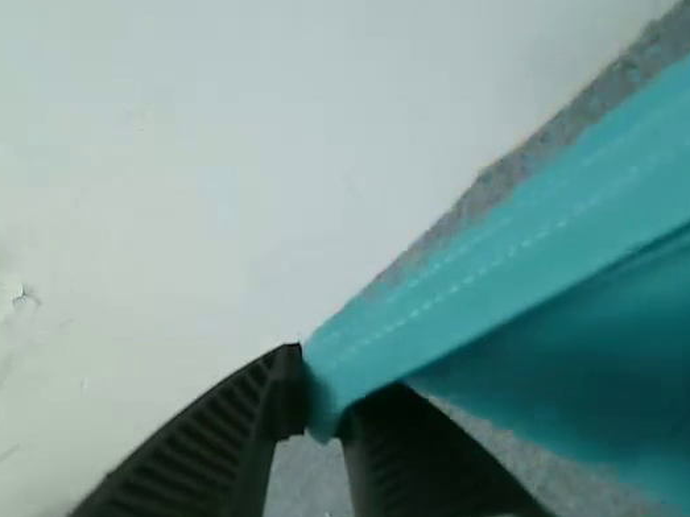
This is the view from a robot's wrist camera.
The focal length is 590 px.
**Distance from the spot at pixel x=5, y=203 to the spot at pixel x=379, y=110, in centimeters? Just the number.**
22.3

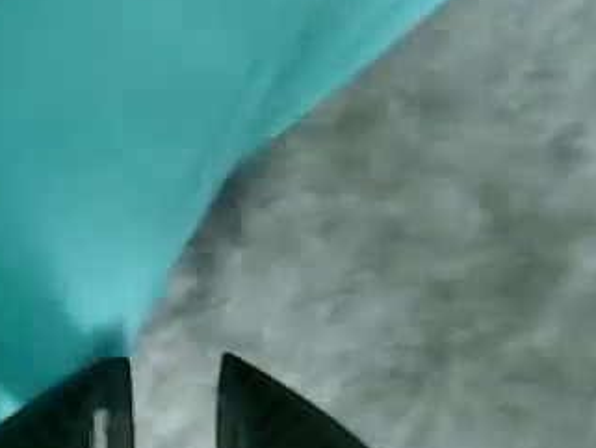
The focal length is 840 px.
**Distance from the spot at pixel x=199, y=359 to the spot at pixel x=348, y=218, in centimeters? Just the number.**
3.6

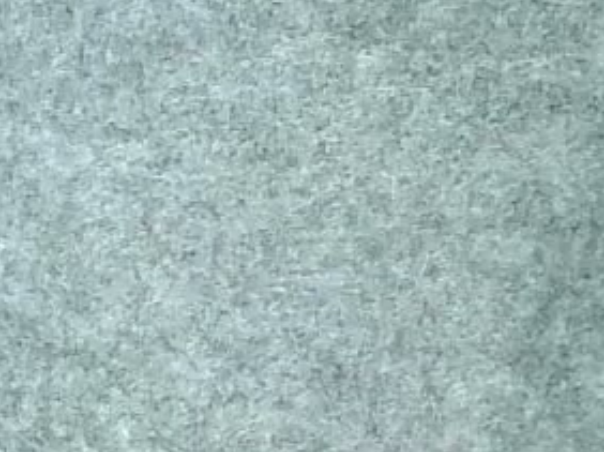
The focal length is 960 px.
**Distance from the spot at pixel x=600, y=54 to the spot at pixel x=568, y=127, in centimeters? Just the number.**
1.7

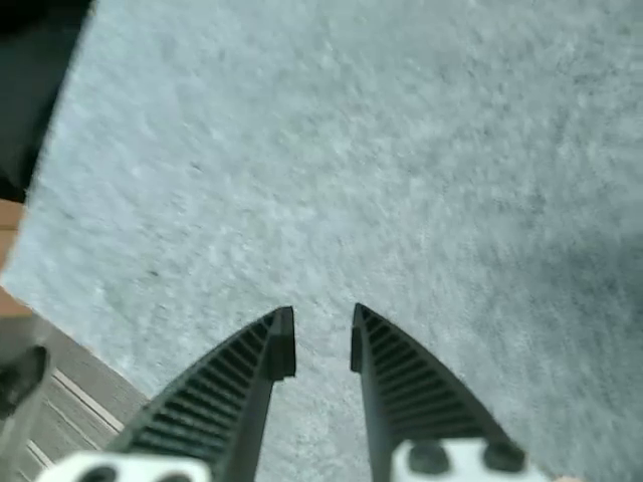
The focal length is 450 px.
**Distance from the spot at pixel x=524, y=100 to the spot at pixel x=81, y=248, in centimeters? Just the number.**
32.7

